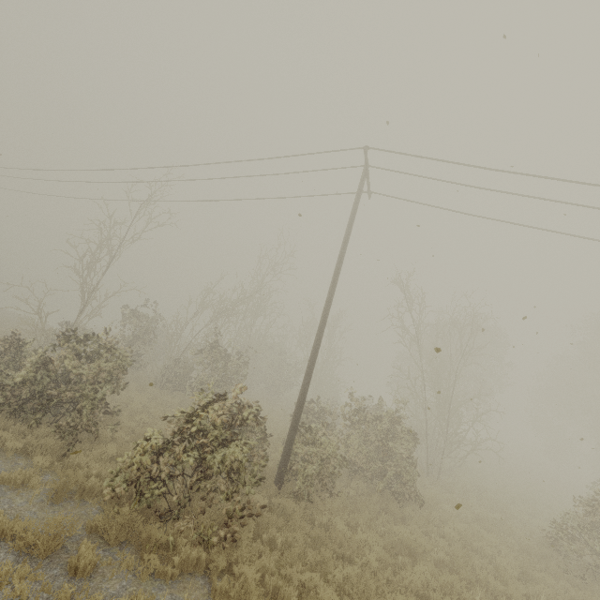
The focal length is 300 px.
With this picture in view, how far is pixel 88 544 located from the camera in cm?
523

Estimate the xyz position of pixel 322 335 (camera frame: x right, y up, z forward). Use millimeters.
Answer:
(769, -1227, 10469)

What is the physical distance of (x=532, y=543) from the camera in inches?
436

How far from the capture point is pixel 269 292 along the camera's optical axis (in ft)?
79.0

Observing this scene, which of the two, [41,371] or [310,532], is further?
[41,371]

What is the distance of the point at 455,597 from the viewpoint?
6633mm

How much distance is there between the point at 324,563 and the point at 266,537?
4.89ft

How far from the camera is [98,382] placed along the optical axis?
9344 millimetres

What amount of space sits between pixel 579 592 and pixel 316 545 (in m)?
7.30

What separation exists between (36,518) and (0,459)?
2.69 m

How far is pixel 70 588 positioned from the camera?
182 inches

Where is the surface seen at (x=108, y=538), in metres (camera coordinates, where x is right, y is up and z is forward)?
(-3.57, -4.45, 5.59)

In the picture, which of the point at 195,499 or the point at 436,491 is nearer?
the point at 195,499

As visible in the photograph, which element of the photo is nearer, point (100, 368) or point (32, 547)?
point (32, 547)

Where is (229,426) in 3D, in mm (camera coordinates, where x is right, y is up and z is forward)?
(-1802, -3210, 7637)

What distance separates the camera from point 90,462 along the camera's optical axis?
8023 mm

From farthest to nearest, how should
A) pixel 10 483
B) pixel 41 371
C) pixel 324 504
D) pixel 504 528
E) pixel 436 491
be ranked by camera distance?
1. pixel 436 491
2. pixel 504 528
3. pixel 324 504
4. pixel 41 371
5. pixel 10 483

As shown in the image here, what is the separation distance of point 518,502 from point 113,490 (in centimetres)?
2025

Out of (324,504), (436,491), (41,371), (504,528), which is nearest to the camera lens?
(41,371)

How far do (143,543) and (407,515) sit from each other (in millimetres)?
9001

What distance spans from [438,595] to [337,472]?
3.76m

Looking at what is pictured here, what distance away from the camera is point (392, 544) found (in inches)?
320

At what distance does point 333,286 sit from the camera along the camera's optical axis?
10.8 metres
